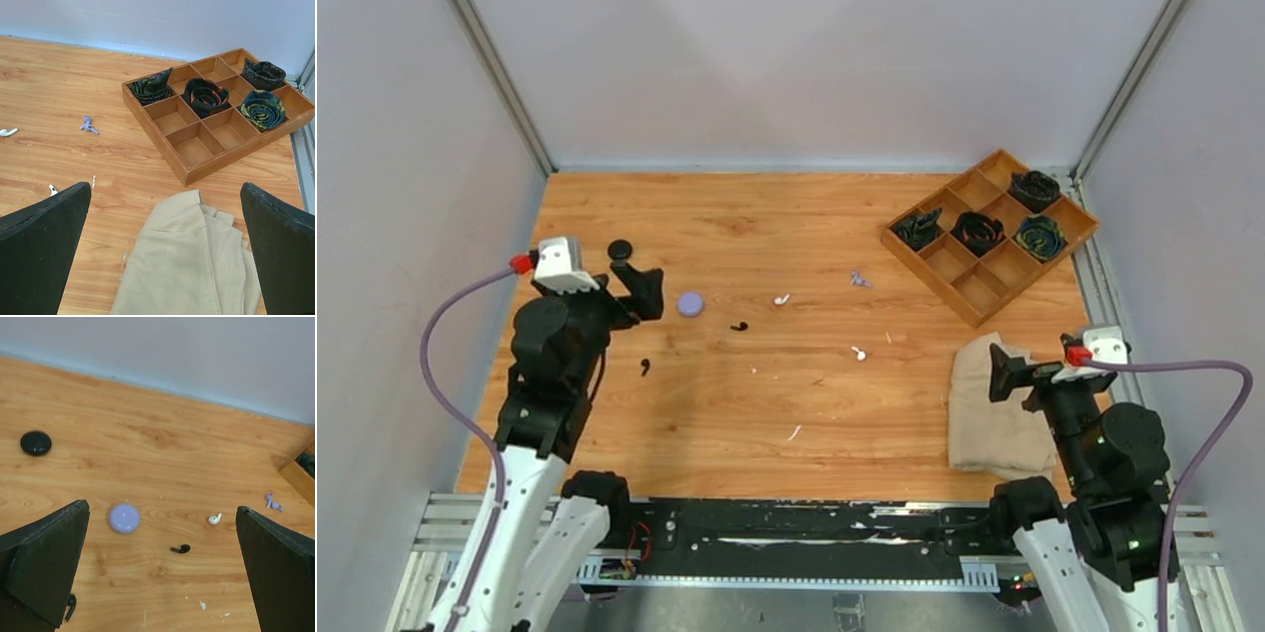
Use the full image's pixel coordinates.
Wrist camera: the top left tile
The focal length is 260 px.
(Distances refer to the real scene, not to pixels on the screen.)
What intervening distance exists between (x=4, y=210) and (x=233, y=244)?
0.362 m

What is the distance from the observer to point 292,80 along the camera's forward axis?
2.291ft

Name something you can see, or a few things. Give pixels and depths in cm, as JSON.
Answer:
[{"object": "wooden divider tray", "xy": [157, 143], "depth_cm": 49.8}]

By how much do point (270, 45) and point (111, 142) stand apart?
487mm

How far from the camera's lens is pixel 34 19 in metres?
0.719

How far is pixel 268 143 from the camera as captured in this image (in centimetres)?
51.2

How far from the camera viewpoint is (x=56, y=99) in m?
0.589

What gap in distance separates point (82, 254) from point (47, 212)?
0.313 m

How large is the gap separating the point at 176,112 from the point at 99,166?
0.206 meters

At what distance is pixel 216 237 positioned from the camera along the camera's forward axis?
34.6cm

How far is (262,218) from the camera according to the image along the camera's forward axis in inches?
4.40

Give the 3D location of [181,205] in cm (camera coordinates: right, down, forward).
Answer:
(3.7, 7.1, 37.3)

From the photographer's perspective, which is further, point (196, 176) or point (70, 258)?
point (196, 176)

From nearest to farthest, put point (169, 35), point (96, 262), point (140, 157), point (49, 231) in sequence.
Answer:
point (49, 231) → point (96, 262) → point (140, 157) → point (169, 35)

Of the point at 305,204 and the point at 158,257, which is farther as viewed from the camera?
the point at 305,204

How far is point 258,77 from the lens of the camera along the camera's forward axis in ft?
1.770

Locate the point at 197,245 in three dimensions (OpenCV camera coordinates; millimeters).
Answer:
(53, 116, 336)

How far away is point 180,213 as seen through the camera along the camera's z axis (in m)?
0.364
